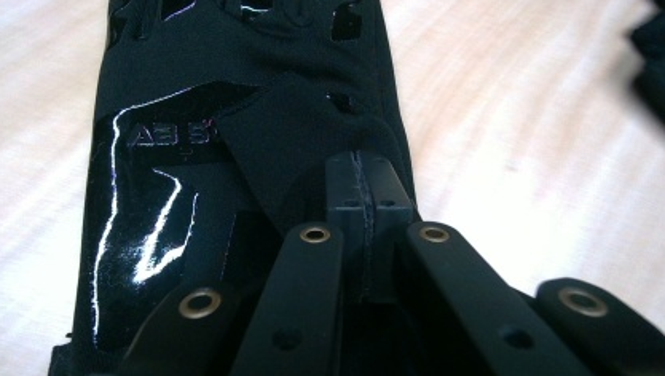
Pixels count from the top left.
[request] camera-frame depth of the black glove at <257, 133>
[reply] 10.3 centimeters, roughly.
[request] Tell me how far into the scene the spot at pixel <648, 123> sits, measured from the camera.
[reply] Roughly 13.9 centimeters.
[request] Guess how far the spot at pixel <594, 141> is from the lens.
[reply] It's roughly 13.3 centimeters from the lens.
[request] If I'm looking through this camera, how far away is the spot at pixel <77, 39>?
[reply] Close to 12.2 centimeters.
